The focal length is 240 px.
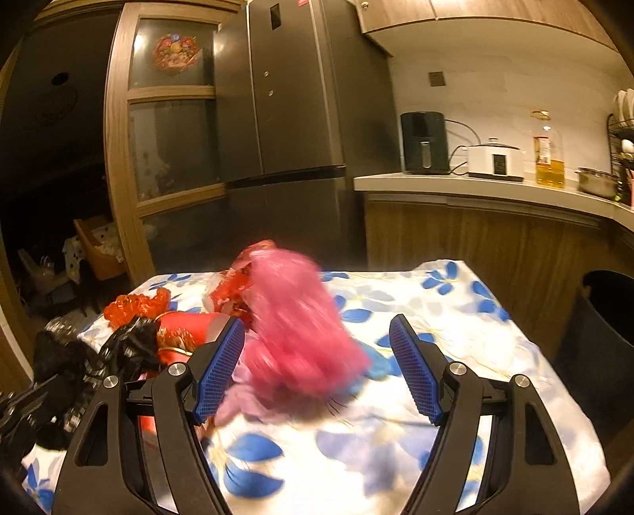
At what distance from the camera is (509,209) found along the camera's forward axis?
57.8 centimetres

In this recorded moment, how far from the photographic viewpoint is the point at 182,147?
108.4 cm

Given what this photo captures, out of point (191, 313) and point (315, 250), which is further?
point (315, 250)

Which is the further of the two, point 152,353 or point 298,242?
point 298,242

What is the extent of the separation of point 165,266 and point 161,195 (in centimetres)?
37.0

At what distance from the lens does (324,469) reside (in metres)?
0.13

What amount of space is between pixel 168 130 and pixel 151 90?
0.26 metres

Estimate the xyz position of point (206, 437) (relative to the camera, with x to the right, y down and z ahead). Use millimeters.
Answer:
(-95, 156, 157)

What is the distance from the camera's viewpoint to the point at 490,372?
189mm

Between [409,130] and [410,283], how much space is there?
87.0 cm

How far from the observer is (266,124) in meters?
0.89

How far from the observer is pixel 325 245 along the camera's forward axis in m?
0.93

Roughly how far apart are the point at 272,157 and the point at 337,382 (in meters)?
0.94

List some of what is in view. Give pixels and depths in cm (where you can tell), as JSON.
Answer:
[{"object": "table", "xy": [456, 317], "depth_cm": 30.5}, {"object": "dark bin", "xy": [606, 317]}, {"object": "pink plastic bag", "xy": [297, 321], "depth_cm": 17.2}]

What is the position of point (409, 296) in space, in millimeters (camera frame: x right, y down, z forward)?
(155, 60, 380)

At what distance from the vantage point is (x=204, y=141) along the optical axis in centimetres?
118.4

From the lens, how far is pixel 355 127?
0.85m

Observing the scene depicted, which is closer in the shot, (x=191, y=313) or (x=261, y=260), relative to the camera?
(x=261, y=260)
